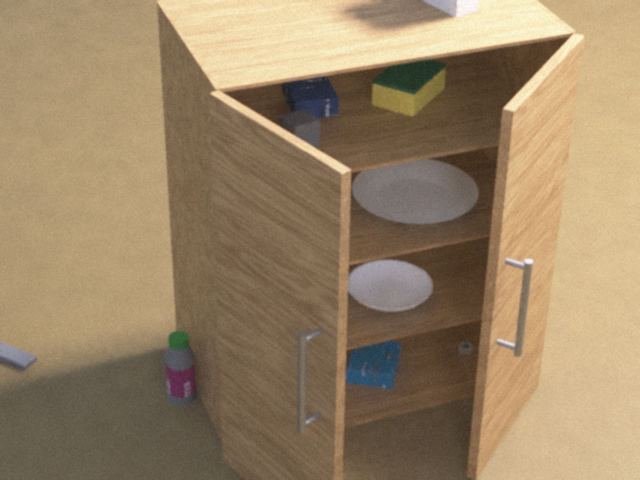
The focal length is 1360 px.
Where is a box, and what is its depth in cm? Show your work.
Pixel: (312, 96)
Edges: (287, 102), (336, 95)
Size in the image = √((336 − 287)² + (102 − 95)²) = 49 px
Actual size ≈ 6.8 cm
Depth = focal length × actual size ÷ size in the image = 1360 × 6.8 ÷ 49 = 188.7 cm
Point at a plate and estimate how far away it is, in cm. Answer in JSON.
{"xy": [416, 191], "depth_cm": 198.4}
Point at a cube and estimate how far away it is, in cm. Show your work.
Pixel: (302, 126)
Edges: (285, 114), (319, 134)
Size in the image = √((319 − 285)² + (134 − 114)²) = 39 px
Actual size ≈ 5.3 cm
Depth = focal length × actual size ÷ size in the image = 1360 × 5.3 ÷ 39 = 184.8 cm
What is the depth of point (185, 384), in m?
2.019
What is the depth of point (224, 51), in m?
1.708
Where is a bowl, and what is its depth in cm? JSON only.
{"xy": [389, 285], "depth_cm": 203.7}
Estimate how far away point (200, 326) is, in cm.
196.1
